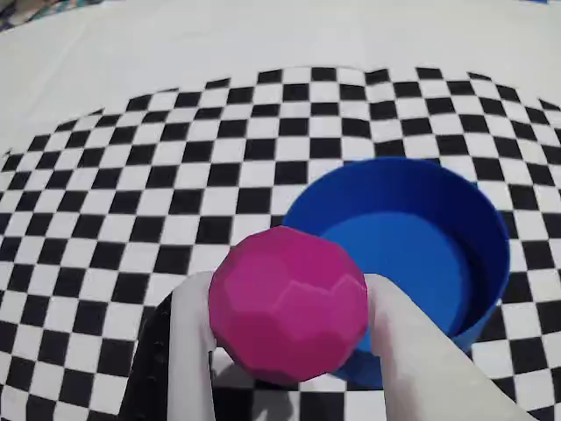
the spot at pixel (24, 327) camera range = 21.4 cm.
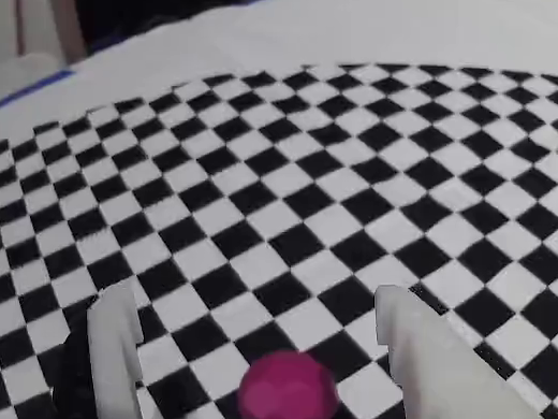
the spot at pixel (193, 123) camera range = 35.7 cm.
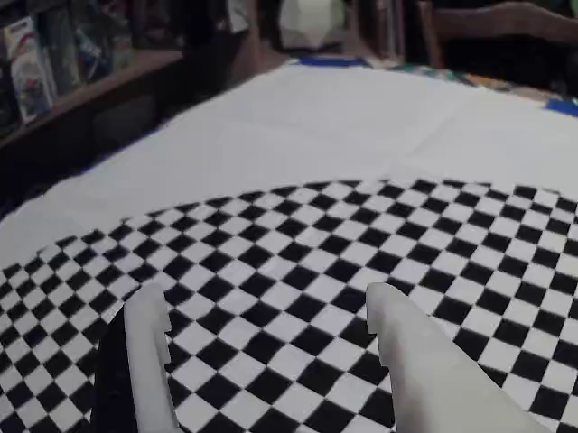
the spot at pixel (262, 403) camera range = 24.4 cm.
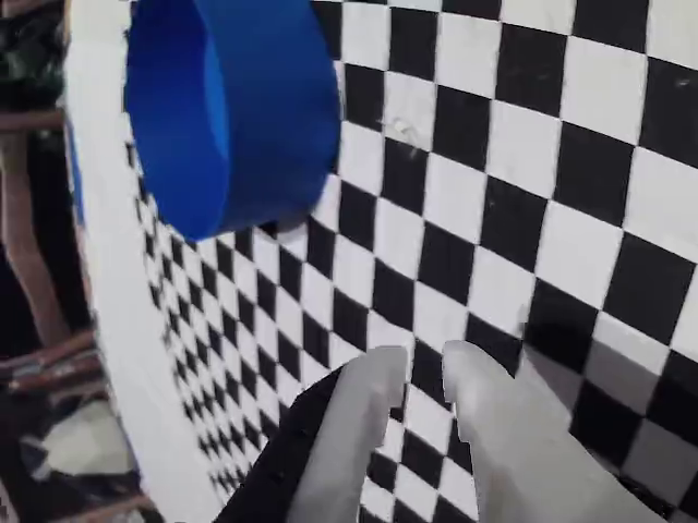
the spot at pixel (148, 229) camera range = 37.5 cm.
